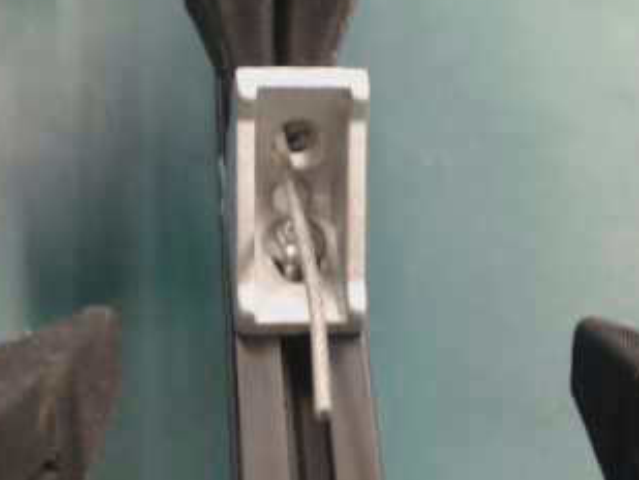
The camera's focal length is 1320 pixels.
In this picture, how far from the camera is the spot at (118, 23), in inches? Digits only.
10.9
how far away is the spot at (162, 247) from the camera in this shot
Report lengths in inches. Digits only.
9.5
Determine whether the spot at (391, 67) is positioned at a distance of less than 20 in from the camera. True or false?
true
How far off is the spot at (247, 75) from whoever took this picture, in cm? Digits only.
18.3
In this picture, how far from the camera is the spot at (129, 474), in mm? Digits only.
212
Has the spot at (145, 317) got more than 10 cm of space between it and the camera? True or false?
true
